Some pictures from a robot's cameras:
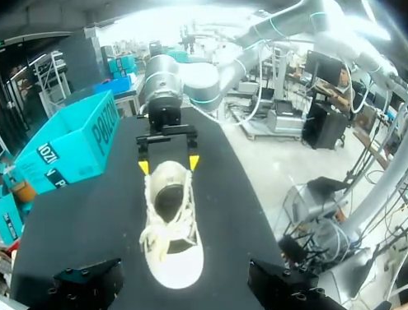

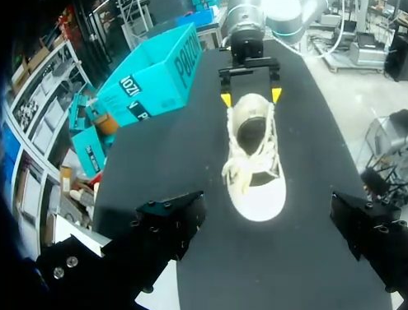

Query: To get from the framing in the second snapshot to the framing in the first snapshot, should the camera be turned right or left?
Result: right
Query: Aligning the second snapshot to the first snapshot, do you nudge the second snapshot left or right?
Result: left
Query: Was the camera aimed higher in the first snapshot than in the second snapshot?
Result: yes
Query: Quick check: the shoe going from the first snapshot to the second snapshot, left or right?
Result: right
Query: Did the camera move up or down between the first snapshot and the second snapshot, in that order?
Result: down
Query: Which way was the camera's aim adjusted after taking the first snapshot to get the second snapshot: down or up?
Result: down
